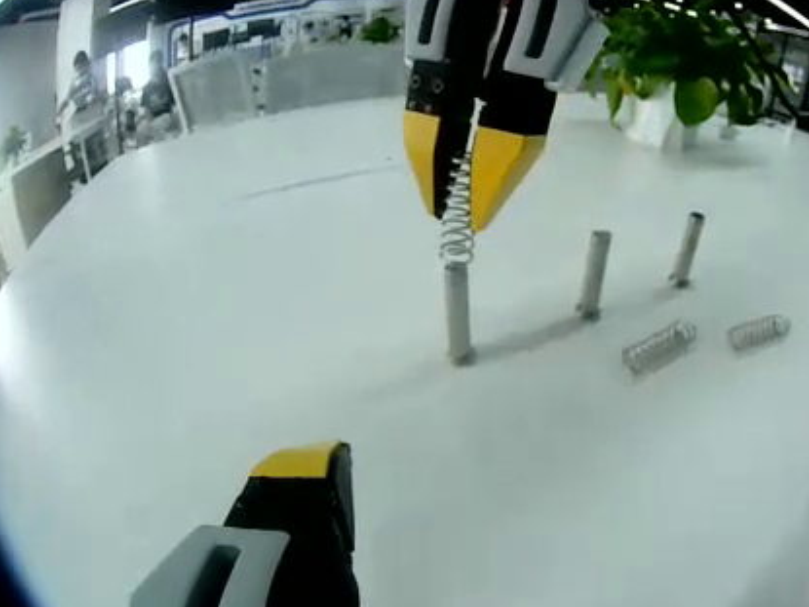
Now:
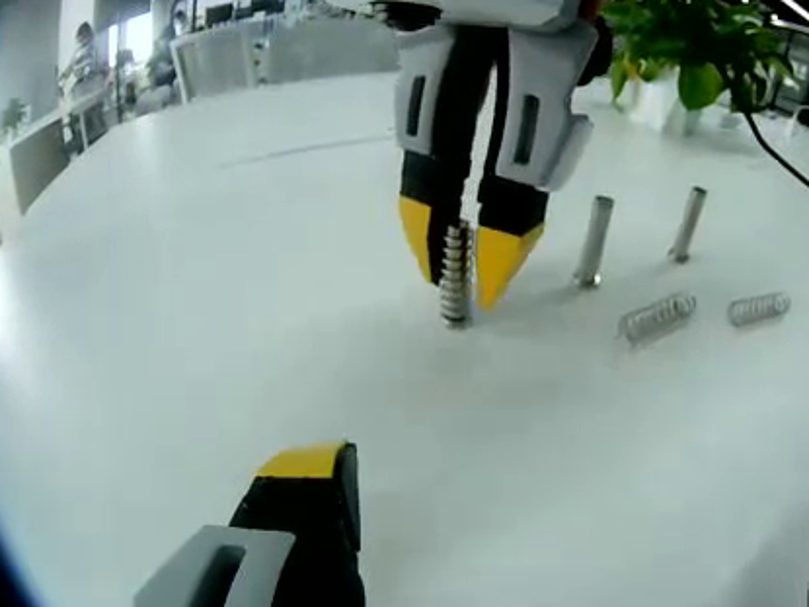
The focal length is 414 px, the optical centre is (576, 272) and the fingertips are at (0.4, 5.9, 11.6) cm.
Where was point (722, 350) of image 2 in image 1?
[723, 376]
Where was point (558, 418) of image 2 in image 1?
[561, 451]
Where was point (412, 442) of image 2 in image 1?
[415, 472]
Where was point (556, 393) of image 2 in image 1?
[558, 423]
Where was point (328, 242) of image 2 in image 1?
[333, 277]
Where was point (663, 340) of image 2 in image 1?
[664, 369]
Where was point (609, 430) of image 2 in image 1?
[611, 461]
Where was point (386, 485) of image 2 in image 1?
[384, 515]
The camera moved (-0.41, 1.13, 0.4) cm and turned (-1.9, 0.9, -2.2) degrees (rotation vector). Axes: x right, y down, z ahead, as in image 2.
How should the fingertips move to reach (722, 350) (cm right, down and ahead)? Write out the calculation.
Same point in image 1: (723, 376)
Lens distortion: too large to triangulate
Depth by eye ≈ 23.0 cm
Right of the camera ≈ 8.6 cm
Down from the camera ≈ 4.6 cm
From the fingertips = (right, down, depth) - fingertips = (8.6, 4.6, 23.0) - (0.4, 5.9, 11.6) = (8.2, -1.3, 11.4) cm
Between the fingers? no
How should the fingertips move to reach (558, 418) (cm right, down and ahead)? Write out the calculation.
Same point in image 1: (561, 451)
Lens distortion: too large to triangulate
Depth by eye ≈ 17.3 cm
Right of the camera ≈ -0.8 cm
Down from the camera ≈ 6.4 cm
From the fingertips = (right, down, depth) - fingertips = (-0.8, 6.4, 17.3) - (0.4, 5.9, 11.6) = (-1.2, 0.5, 5.7) cm
Between the fingers? no
